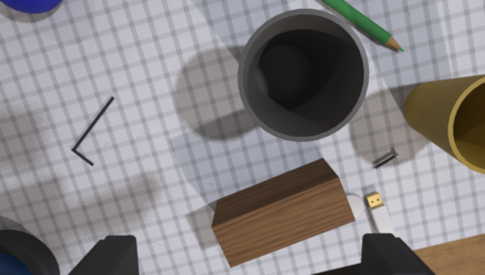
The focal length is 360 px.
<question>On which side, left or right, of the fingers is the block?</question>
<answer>Right.</answer>
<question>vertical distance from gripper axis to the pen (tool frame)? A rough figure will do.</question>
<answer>Up: 9 cm.</answer>
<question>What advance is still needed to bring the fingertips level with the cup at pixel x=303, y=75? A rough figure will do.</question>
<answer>22 cm.</answer>
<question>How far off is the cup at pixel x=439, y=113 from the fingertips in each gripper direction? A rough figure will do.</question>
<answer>Right: 13 cm, then up: 2 cm, then forward: 15 cm.</answer>
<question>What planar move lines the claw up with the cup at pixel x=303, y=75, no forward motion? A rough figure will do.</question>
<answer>Right: 5 cm, then up: 5 cm.</answer>
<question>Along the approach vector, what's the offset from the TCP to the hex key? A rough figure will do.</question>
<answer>22 cm.</answer>
